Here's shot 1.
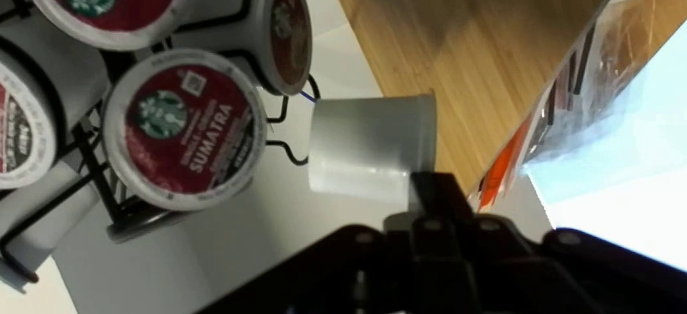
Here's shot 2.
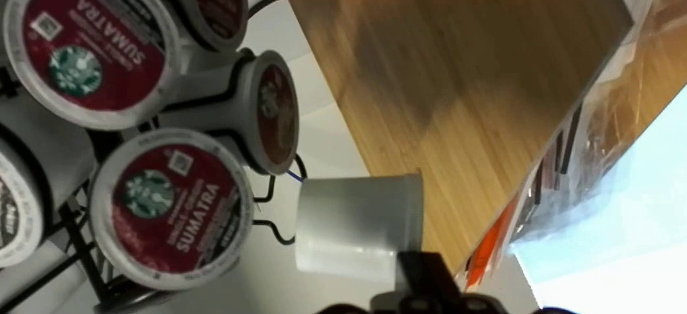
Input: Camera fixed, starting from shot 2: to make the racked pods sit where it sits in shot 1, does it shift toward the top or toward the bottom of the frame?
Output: toward the top
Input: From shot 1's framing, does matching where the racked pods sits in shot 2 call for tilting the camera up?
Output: yes
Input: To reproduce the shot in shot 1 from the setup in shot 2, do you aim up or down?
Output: down
